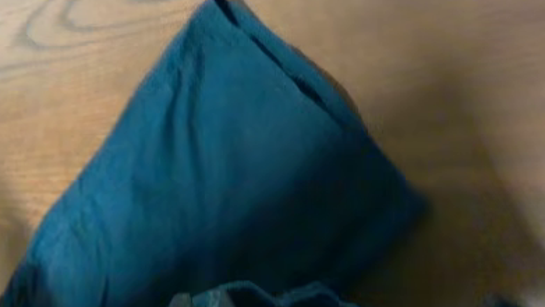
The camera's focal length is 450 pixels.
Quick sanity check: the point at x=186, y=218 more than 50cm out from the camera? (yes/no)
no
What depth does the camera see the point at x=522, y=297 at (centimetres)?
about 29.5cm
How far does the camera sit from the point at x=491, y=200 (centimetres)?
about 30.7cm
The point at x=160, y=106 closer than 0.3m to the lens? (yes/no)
no
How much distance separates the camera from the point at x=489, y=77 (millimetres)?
about 312mm
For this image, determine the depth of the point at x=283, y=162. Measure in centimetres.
about 35.4cm
